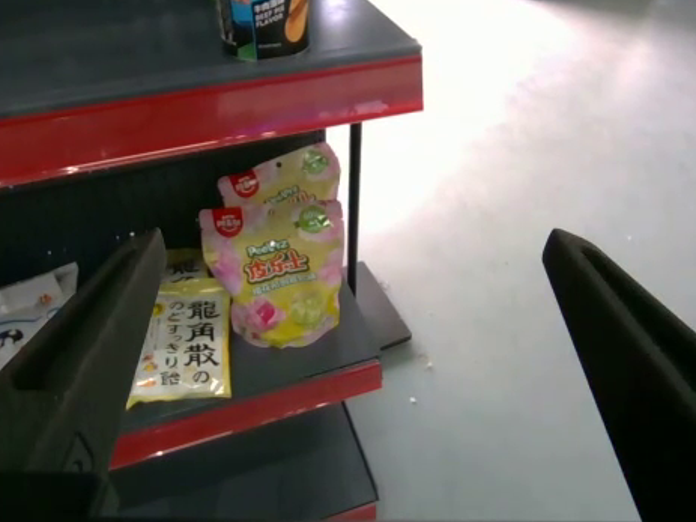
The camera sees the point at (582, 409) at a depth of 126 cm.
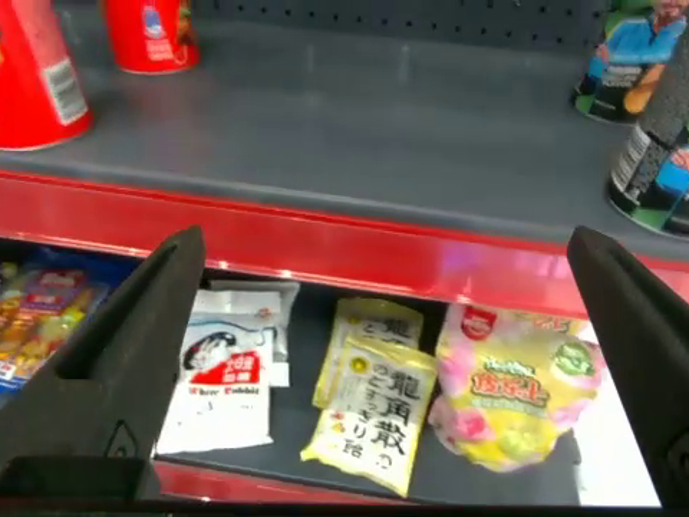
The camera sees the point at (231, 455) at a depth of 59 cm.
